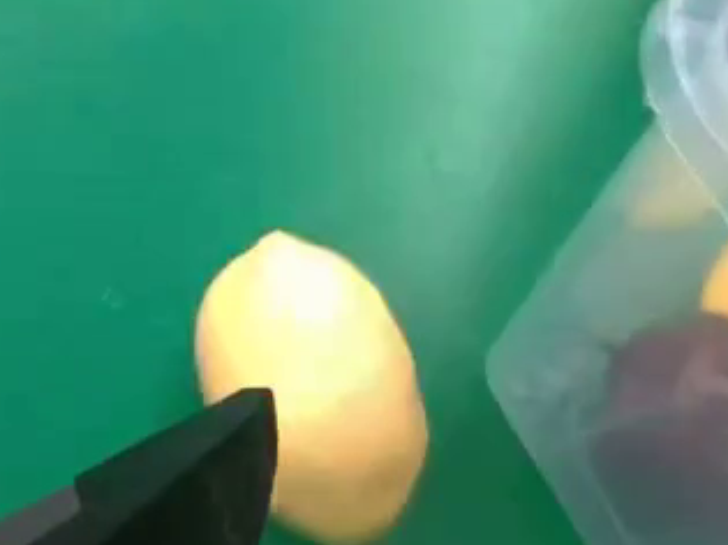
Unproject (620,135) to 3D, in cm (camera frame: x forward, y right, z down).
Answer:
(31.5, 11.1, -5.9)

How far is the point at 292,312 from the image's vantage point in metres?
0.189

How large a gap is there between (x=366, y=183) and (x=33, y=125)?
0.362 ft

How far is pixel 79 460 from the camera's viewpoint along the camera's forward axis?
0.700 ft

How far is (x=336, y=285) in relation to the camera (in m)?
0.196

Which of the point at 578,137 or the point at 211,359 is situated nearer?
the point at 211,359

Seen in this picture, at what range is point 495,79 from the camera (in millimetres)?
313

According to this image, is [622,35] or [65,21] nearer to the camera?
[65,21]

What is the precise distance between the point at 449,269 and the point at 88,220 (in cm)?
11.9

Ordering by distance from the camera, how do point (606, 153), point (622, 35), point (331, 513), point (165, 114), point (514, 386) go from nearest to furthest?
point (331, 513) → point (514, 386) → point (165, 114) → point (606, 153) → point (622, 35)

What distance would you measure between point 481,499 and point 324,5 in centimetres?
20.2

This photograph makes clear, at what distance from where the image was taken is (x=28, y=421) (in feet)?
0.707

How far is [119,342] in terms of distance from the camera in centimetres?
23.1

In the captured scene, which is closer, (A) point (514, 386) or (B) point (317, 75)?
(A) point (514, 386)

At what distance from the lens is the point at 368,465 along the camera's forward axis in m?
0.185

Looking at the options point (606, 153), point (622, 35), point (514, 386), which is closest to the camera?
point (514, 386)

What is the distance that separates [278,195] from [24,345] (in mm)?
92

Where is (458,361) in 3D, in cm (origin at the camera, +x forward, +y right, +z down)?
(25.1, 3.2, 3.0)

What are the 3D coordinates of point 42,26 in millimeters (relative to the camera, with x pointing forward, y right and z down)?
(275, -110, -85)

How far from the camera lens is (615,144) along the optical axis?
31.2cm

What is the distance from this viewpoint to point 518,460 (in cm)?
23.9

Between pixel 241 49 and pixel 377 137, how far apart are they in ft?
0.199

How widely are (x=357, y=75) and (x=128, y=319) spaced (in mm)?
130
